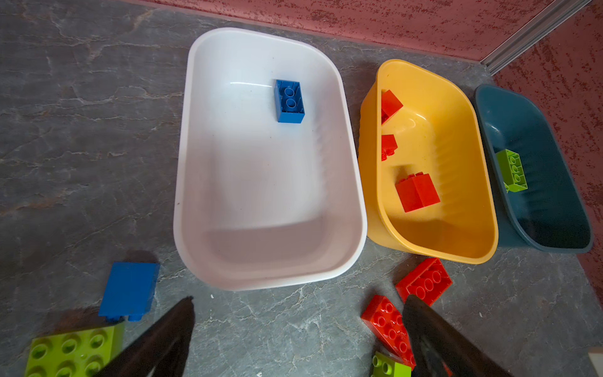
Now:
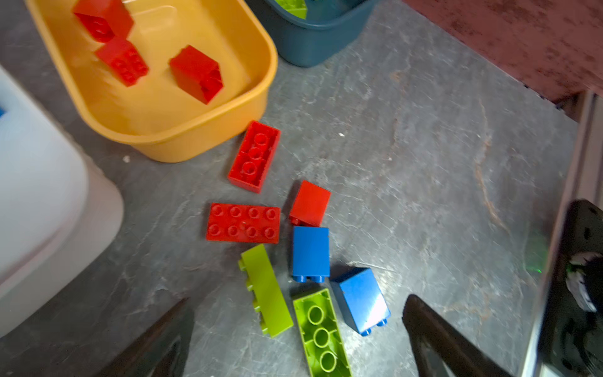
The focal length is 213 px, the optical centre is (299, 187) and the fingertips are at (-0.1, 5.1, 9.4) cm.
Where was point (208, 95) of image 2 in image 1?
[410, 208]
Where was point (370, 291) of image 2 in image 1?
out of view
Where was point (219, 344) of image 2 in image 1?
out of view
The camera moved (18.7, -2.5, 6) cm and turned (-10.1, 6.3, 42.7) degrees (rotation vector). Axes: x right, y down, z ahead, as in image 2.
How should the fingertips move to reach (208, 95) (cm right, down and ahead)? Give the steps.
In image 1: (410, 208)
Lens distortion: small
With the camera's turn undone = (410, 208) rotated by (10.1, -6.3, -42.7) degrees = (358, 102)
Parallax in x = 358 - 208 = 150 px
Pixels from centre = 358 - 299 = 59 px
Depth = (focal length * move right - pixels from centre * move ahead) / parallax = (213 * 18.7 - 59 * 6) / 150 = (3983.1 - 354) / 150 = 3629.1 / 150 = 24.2 cm
Right of the camera ~ -10.4 cm
Down from the camera ~ -9.7 cm
From the fingertips = (right, down, depth) - fingertips = (-10.4, -9.7, 24.2) - (-0.1, 5.1, 9.4) = (-10.3, -14.8, 14.8) cm
Between the fingers? no
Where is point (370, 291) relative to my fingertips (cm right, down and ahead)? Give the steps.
In image 1: out of view, so can't triangulate
Depth ~ 18.0 cm
Right of the camera ~ 6.0 cm
Down from the camera ~ 8.3 cm
From the fingertips = (right, down, depth) - fingertips = (6.0, 8.3, 18.0) - (-0.1, 5.1, 9.4) = (6.1, 3.2, 8.6) cm
Between the fingers? no
